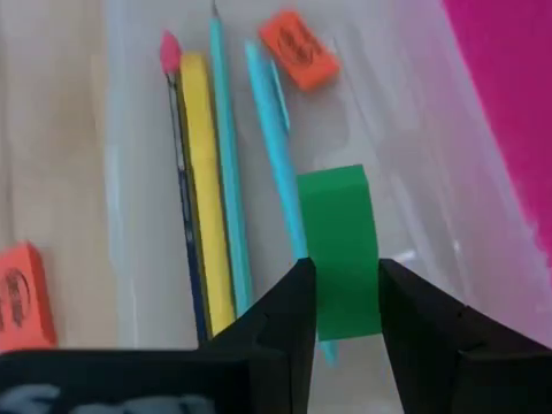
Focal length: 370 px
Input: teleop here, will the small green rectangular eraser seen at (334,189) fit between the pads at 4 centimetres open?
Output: yes
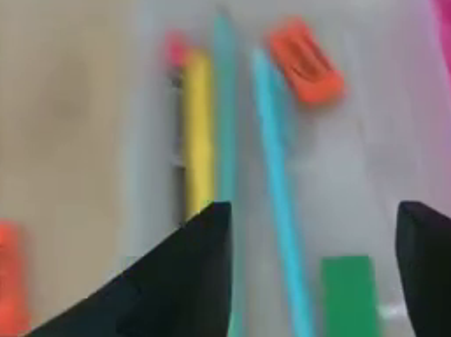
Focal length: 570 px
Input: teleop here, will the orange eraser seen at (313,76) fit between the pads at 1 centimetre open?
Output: no
